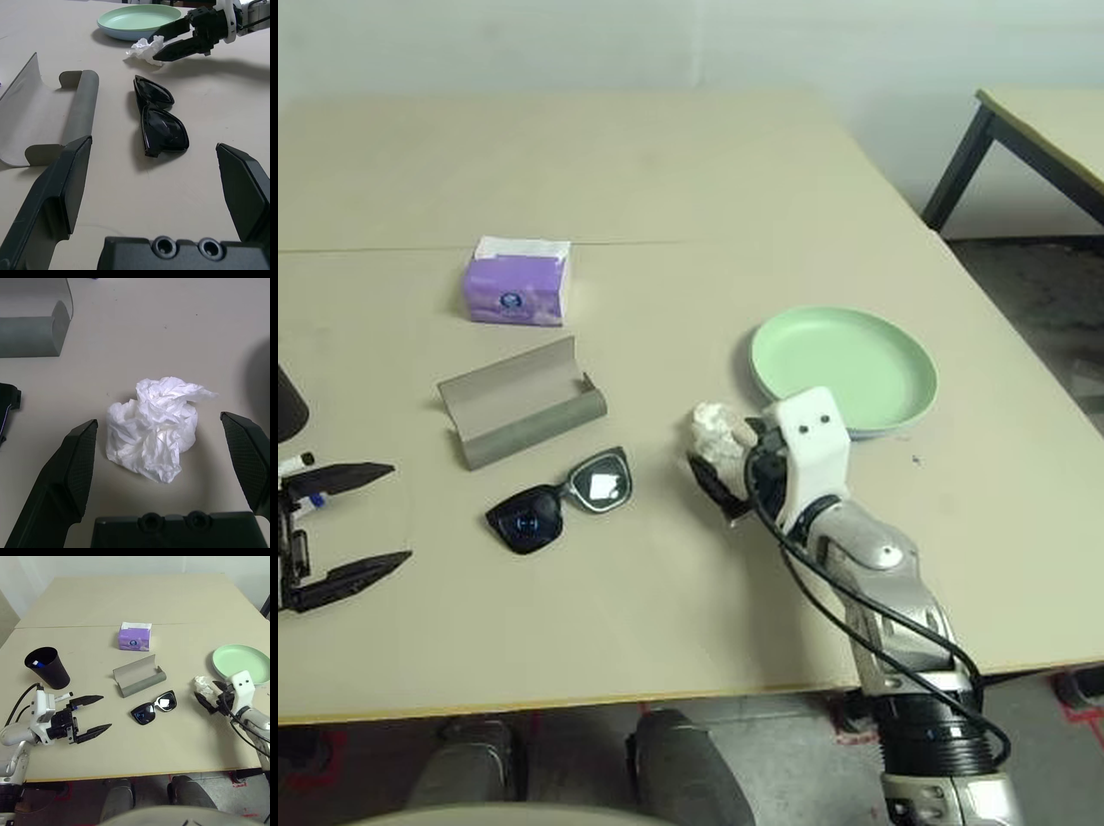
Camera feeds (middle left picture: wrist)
Operator: Distance of the tissue near column 154, row 427 from the lens (millimeters)? Leave out the unit.
Robot: 123
Operator: depth of point column 29, row 452
Use millimeters. Leave out the unit.
Robot: 139
Operator: Let me check the distance from the tissue near column 154, row 427 to point column 5, row 346. Use millimeters. Leave out the unit.
Robot: 158
Operator: How far off is point column 94, row 501 from whoever took this picture (millimeters)? Leave out the unit.
Robot: 119
Operator: Depth to point column 100, row 349, please. Use millimeters. Leave out the unit.
Robot: 197
Operator: how far between point column 94, row 501 and point column 68, row 376
Use millimeters. Leave out the unit.
Robot: 102
